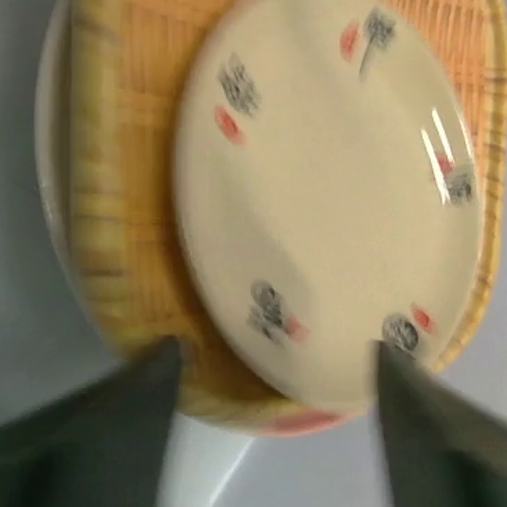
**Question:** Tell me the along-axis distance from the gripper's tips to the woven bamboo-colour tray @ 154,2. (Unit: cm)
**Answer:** 6.2 cm or so.

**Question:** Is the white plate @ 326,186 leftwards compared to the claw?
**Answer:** No

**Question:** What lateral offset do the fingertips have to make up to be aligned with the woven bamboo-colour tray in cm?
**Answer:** Should be 3.2 cm to the left.

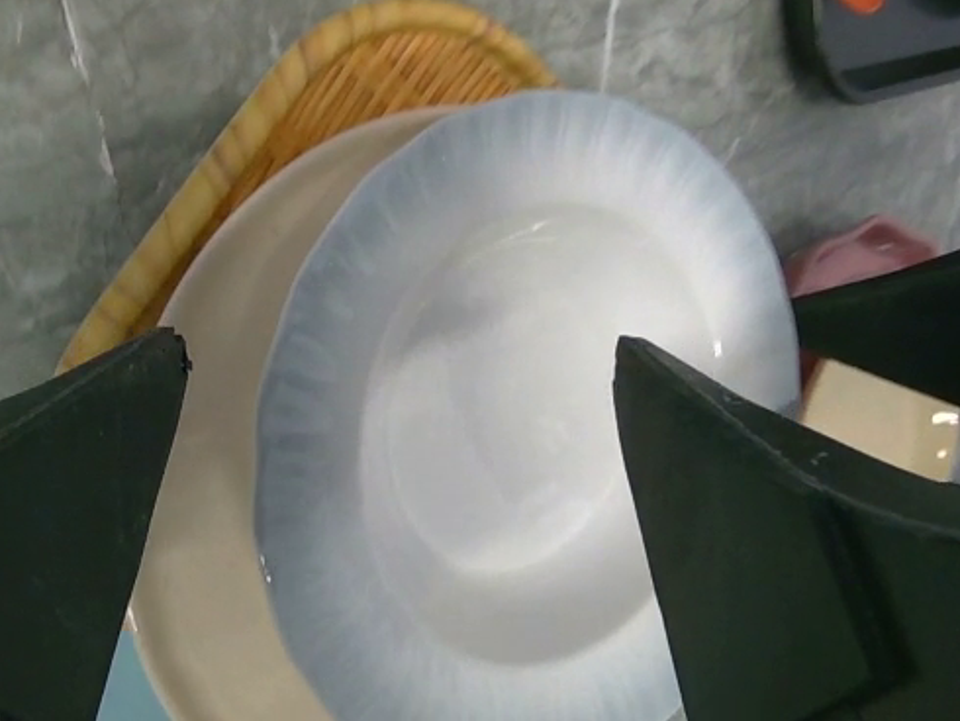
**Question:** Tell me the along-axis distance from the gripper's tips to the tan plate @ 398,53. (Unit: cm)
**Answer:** 10.5 cm or so.

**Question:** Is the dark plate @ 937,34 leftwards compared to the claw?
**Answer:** No

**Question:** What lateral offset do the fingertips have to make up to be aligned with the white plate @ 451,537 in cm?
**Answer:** Should be 1.3 cm to the right.

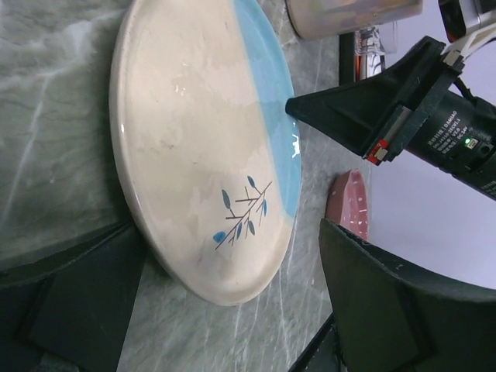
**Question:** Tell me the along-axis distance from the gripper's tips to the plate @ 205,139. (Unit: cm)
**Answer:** 5.5 cm or so.

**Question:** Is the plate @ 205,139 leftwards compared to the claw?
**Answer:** Yes

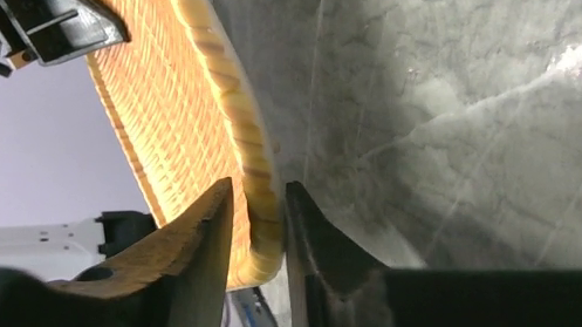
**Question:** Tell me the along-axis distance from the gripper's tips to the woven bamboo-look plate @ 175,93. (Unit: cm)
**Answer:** 7.1 cm or so.

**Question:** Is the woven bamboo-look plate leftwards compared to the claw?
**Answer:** Yes

